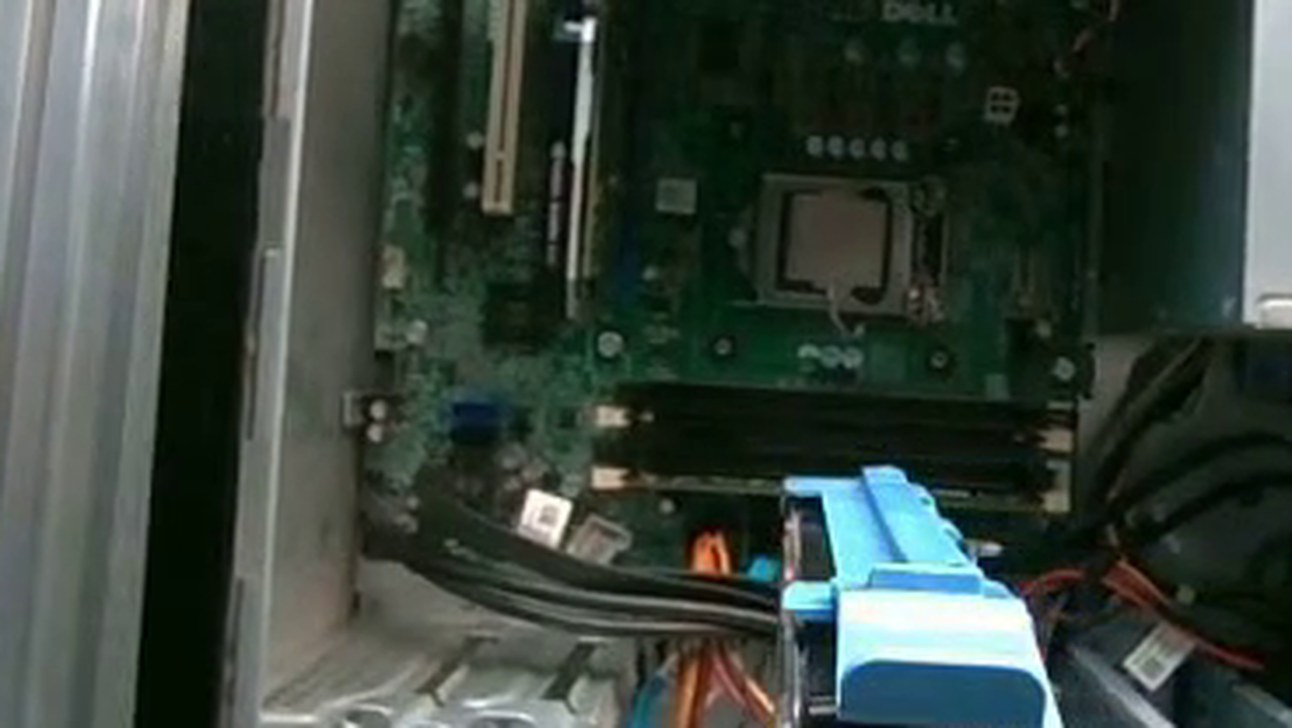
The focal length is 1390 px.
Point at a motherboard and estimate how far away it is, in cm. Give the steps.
Location: (740, 131)
Edges: (388, 181), (1091, 214)
Span in pixels = √((1091 − 388)² + (214 − 181)²) = 704 px
Physical span ≈ 24.4 cm
Distance = focal length × physical span ÷ span in pixels = 1390 × 24.4 ÷ 704 = 48.2 cm
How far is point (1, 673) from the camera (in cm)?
48.1
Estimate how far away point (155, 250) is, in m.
0.491
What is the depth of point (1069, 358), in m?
0.484
